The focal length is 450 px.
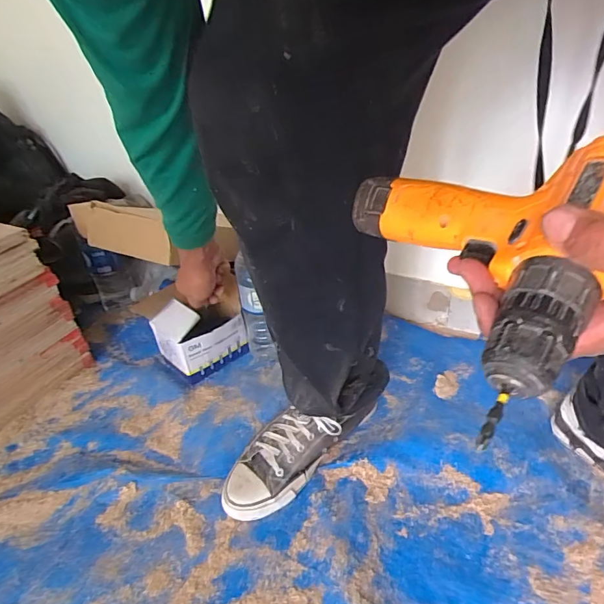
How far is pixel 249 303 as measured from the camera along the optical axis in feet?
2.535

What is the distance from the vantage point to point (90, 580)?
535mm

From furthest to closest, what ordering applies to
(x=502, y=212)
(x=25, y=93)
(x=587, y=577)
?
1. (x=25, y=93)
2. (x=587, y=577)
3. (x=502, y=212)

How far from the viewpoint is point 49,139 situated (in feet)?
3.571

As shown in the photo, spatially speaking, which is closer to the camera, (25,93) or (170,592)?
(170,592)

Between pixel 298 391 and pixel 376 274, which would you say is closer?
pixel 376 274

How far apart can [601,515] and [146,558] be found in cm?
57.2

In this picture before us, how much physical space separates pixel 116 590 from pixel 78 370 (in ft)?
1.371

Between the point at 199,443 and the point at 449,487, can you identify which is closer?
the point at 449,487

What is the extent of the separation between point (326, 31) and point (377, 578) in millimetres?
553

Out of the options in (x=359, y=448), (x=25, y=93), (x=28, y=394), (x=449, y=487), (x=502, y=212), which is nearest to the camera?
(x=502, y=212)

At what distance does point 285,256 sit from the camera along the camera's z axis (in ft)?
1.483

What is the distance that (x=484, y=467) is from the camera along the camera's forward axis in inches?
23.38

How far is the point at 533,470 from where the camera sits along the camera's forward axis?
58.3 centimetres

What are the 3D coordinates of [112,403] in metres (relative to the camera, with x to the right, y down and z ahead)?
(-0.327, 0.176, 0.779)

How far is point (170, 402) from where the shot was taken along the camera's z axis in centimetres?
76.7

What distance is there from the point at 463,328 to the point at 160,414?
57.8 centimetres

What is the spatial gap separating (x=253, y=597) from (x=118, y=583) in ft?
0.551

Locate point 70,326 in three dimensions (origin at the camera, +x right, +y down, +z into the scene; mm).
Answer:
(-414, 44, 816)

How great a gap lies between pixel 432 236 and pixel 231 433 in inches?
19.32

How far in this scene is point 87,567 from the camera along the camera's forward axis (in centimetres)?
55.0

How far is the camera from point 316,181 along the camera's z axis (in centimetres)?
41.6

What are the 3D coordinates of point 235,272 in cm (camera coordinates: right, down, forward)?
(-11.4, -5.0, 77.2)
